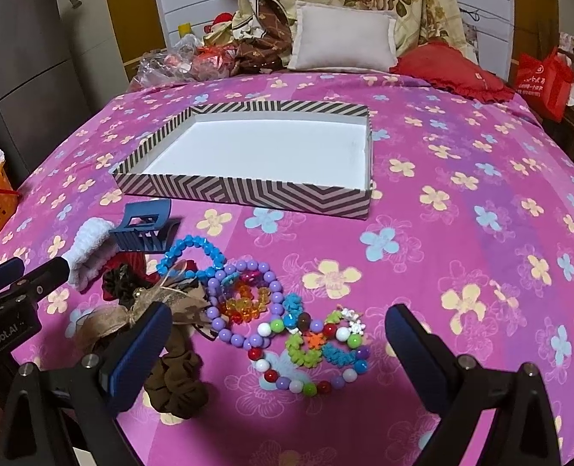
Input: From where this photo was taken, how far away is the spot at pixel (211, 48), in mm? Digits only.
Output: 851
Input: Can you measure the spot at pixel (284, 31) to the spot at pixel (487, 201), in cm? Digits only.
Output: 98.6
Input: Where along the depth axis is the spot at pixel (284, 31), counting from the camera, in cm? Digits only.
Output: 82.4
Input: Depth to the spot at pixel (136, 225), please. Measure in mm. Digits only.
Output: 243
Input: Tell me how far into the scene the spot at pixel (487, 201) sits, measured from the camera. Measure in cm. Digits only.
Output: 25.6
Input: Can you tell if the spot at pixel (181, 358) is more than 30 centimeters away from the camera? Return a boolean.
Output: False
